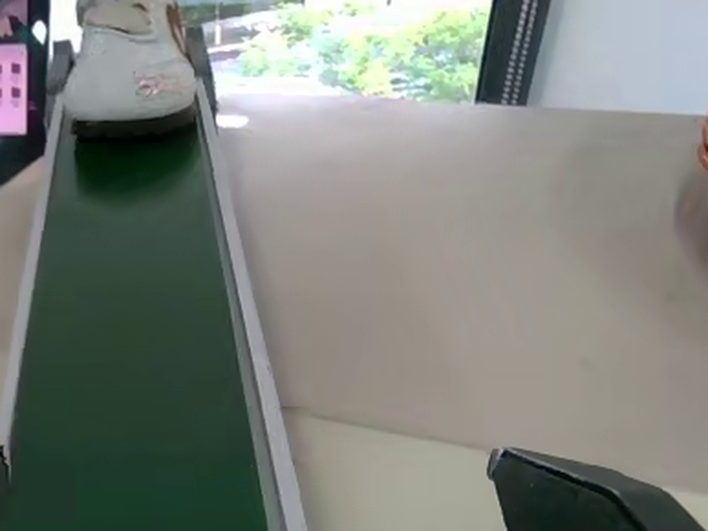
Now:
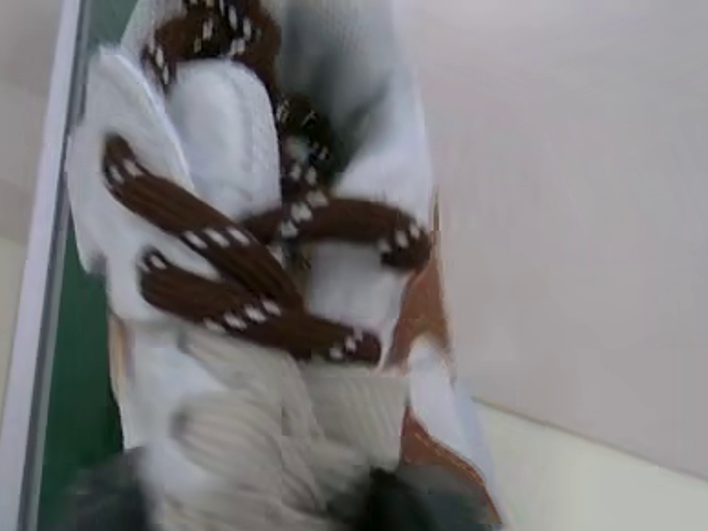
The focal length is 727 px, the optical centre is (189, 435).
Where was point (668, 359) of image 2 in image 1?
[488, 377]
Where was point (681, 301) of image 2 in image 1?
[502, 337]
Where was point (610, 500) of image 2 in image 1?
[433, 472]
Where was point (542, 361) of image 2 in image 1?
[390, 388]
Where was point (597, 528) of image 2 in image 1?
[422, 490]
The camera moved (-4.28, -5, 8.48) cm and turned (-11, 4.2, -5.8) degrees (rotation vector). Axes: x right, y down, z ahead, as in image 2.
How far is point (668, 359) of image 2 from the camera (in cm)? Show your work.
In image 1: (488, 377)
Lens distortion: too large to triangulate
Depth by eye ≈ 23.4 cm
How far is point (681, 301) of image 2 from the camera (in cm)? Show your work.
In image 1: (502, 337)
Lens distortion: too large to triangulate
Depth by eye ≈ 25.0 cm
